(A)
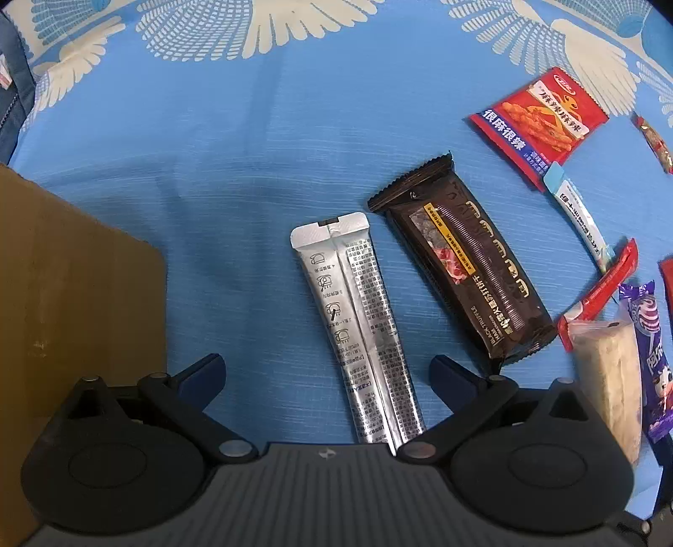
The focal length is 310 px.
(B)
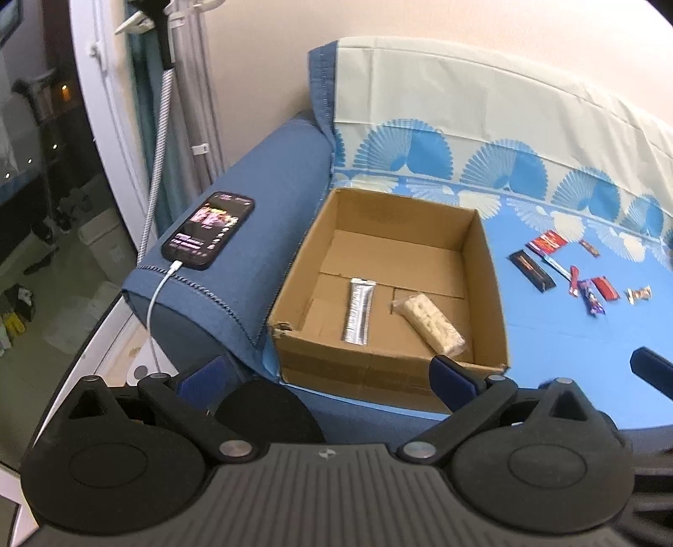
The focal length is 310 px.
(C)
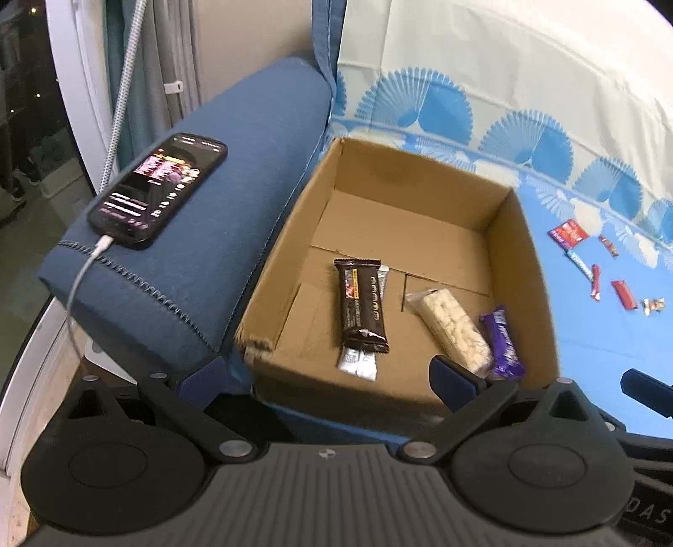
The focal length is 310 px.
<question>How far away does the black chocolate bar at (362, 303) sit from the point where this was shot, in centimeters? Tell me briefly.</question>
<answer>About 34 centimeters from the camera.</answer>
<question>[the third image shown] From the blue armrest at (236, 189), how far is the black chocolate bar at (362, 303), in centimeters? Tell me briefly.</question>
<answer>18 centimeters or so.</answer>
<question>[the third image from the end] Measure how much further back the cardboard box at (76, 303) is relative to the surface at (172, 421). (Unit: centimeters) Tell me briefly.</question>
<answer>Approximately 2 centimeters.</answer>
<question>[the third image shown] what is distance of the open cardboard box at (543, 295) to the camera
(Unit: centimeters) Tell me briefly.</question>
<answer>I'd say 28 centimeters.</answer>
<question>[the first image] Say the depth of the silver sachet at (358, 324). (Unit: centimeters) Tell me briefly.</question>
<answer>Somewhere near 15 centimeters.</answer>
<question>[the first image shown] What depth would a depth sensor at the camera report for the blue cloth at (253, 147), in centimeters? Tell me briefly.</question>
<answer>That's 17 centimeters.</answer>
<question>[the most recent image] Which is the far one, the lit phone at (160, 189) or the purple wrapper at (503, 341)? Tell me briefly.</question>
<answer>Looks like the purple wrapper.</answer>
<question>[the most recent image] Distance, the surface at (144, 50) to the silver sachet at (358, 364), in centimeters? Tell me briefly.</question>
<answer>It comes to 82 centimeters.</answer>
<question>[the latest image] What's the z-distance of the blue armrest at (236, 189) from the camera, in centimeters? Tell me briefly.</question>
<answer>31 centimeters, roughly.</answer>
